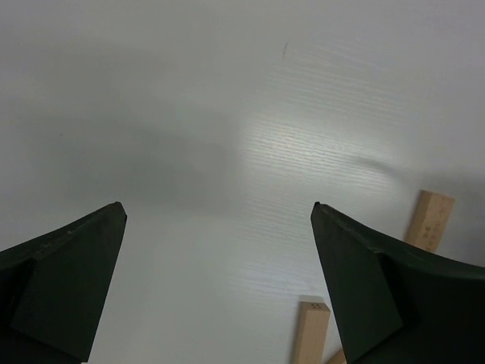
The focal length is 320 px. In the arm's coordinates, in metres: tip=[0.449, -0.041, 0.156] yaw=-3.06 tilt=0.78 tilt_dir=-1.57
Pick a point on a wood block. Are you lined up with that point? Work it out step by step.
Wood block: pixel (314, 315)
Where the gripper would land if lowered vertically: (210, 177)
Gap right in the image ≈ 0.099 m
Gap up in the image ≈ -0.138 m
Image right, in the arm's axes = (cos(yaw), sin(yaw)) = (cos(-3.06), sin(-3.06)) = (-0.997, -0.082)
Image up, in the arm's axes = (-sin(yaw), cos(yaw)) = (0.082, -0.997)
Move = gap right * image right + gap up * image up = 0.099 * (-0.997, -0.082) + (-0.138) * (0.082, -0.997) = (-0.110, 0.129) m
Goal = tip + move = (0.449, -0.041) + (-0.110, 0.129) = (0.339, 0.088) m
Length of the move = sqrt((-0.110)^2 + 0.129^2) = 0.170 m
Lined up (within 0.02 m)? 0.170 >= 0.02, so no
